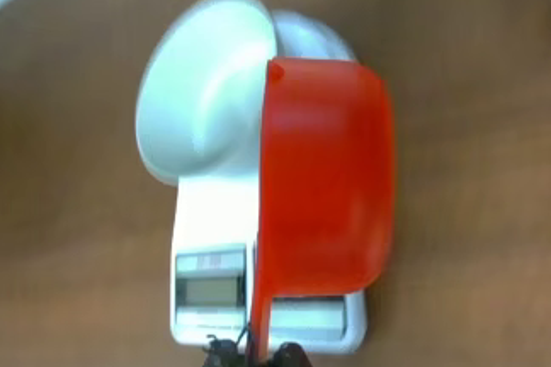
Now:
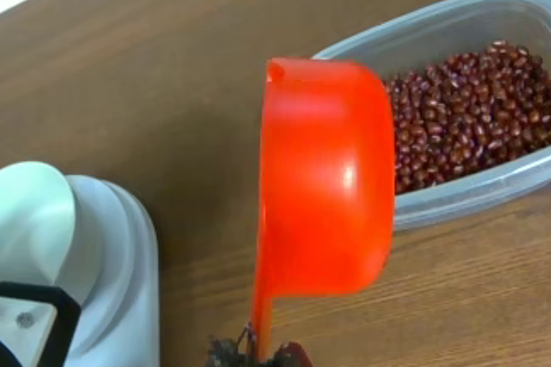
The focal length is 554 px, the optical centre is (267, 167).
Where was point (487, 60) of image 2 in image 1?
out of view
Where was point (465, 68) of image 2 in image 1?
out of view
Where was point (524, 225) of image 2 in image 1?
out of view
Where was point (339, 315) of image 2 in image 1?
out of view
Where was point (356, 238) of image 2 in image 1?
moved
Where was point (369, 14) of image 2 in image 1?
out of view
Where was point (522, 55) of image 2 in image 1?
out of view
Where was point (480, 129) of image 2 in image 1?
out of view
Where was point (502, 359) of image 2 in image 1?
out of view
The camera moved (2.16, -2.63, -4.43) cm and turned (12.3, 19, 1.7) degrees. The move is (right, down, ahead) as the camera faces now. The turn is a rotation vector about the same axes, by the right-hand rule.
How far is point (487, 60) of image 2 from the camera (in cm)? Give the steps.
Match in image 1: out of view, so can't triangulate
Estimated depth ~ 32.5 cm
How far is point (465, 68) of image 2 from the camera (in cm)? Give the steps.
Match in image 1: out of view, so can't triangulate
Estimated depth ~ 32.7 cm
